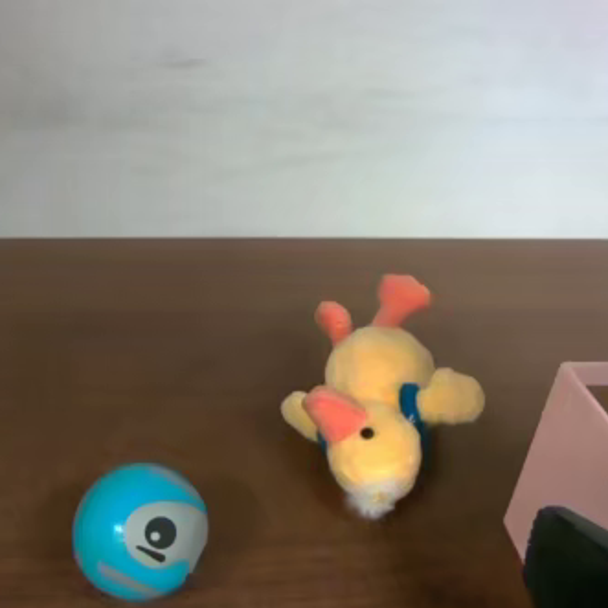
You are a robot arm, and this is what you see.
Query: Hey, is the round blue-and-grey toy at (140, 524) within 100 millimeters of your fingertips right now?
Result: no
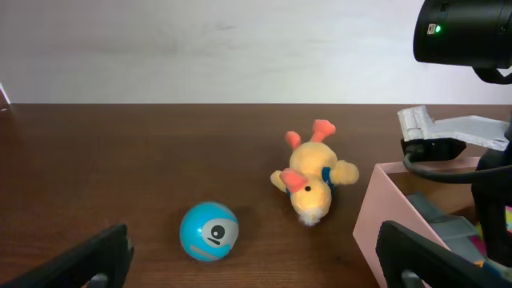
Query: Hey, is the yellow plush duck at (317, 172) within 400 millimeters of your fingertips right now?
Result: yes
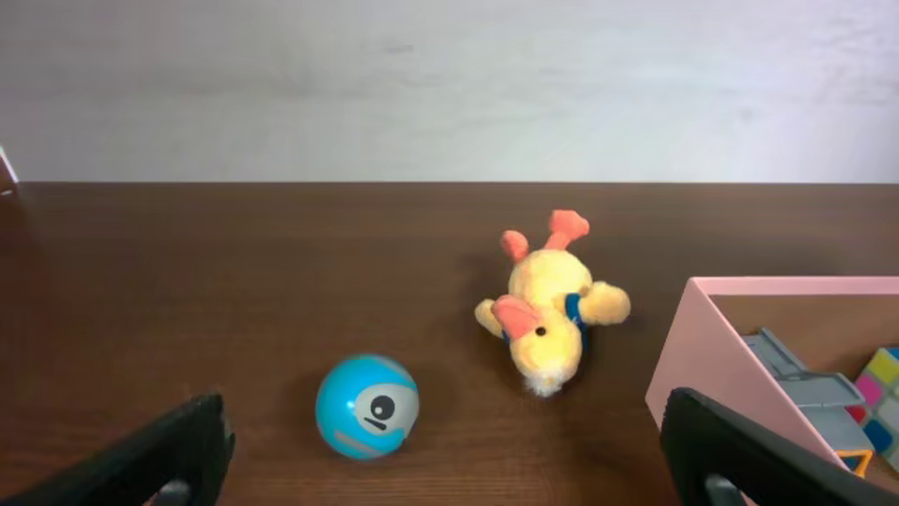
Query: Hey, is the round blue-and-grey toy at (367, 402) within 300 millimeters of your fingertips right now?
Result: yes
